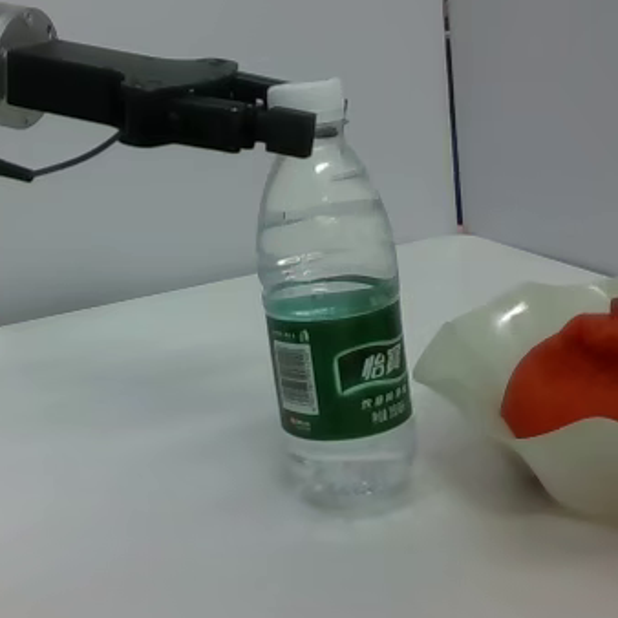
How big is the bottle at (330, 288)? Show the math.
Actual size ≈ 18.6 cm
Edge pixels: (308, 82), (354, 509)
Size in pixels = √((354 − 308)² + (509 − 82)²) = 429 px
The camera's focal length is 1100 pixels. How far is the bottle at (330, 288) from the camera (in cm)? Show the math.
Depth = focal length × actual size / size in pixels = 1100 × 18.6 / 429 = 47.7 cm
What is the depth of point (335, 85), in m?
0.464
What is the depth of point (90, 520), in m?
0.509
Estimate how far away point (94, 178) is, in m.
0.864
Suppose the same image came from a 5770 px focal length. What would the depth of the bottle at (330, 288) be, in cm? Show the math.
Depth = focal length × actual size / size in pixels = 5770 × 18.6 / 429 = 250.2 cm
